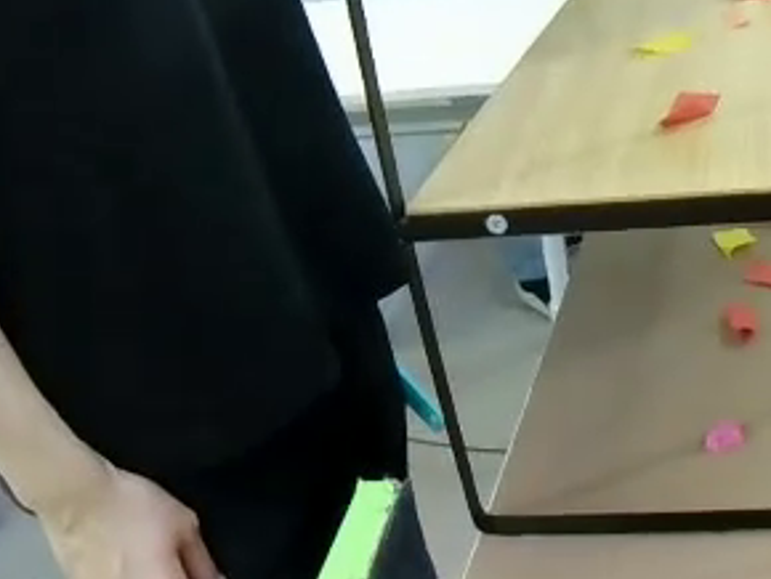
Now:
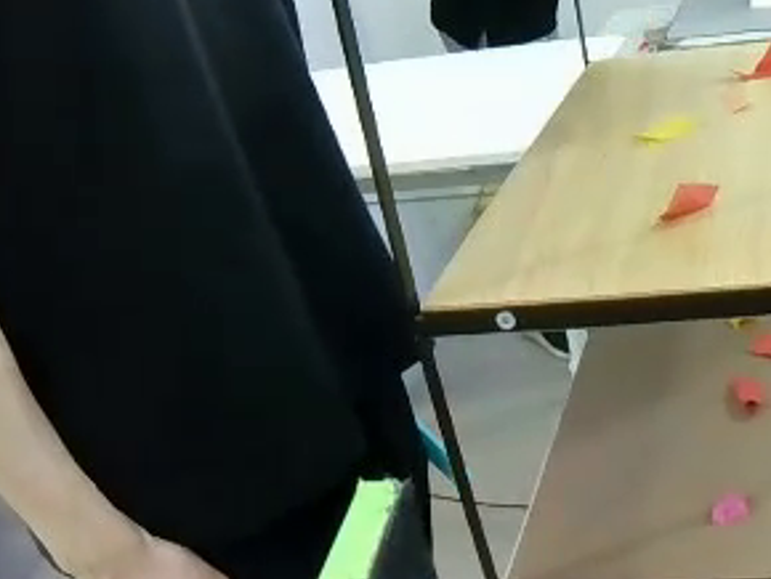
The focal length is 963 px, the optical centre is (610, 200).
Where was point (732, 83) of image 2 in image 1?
[730, 2]
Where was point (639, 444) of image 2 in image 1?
[628, 371]
